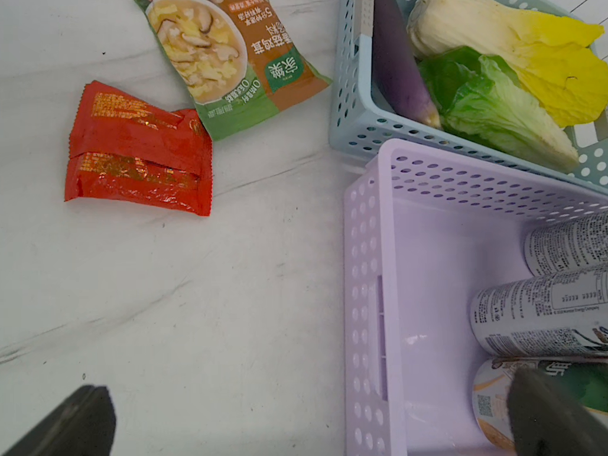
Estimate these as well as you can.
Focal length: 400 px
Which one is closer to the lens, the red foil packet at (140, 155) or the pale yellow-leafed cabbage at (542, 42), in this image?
the red foil packet
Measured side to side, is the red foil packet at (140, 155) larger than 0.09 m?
nope
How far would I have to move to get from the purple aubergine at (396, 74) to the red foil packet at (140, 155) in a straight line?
0.225 m
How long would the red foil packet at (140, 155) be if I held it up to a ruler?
0.098 m
